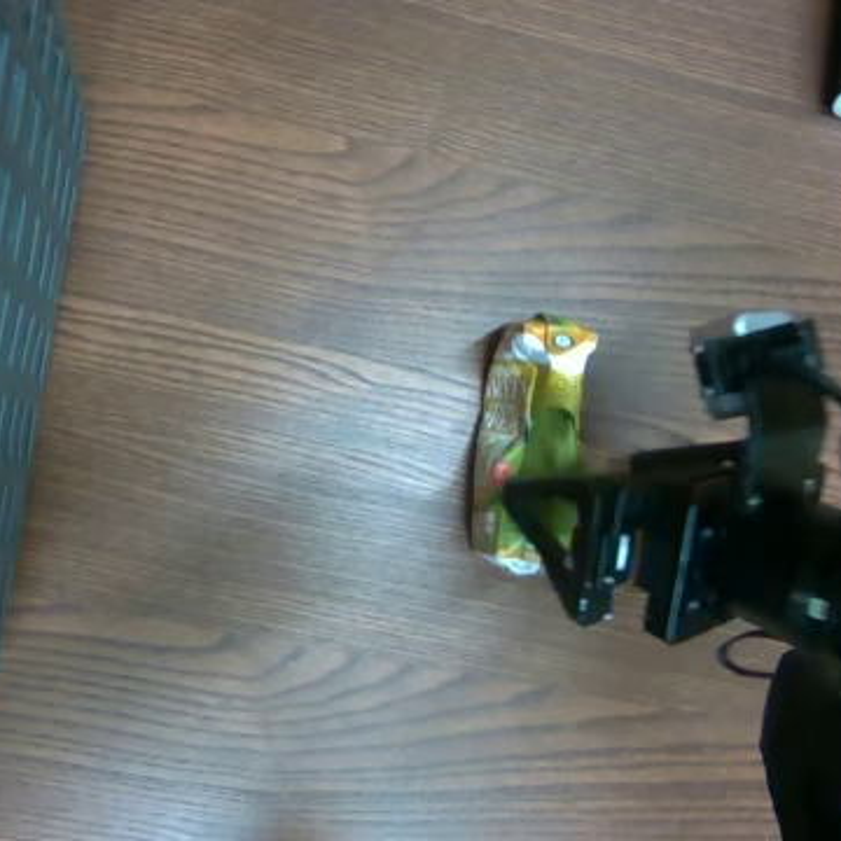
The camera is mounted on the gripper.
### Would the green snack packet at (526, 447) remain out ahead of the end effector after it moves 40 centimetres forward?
no

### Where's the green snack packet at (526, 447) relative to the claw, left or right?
My answer: right.

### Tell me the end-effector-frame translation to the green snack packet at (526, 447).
The gripper should go 8.7 centimetres to the right, 11.2 centimetres down and 27.7 centimetres forward.

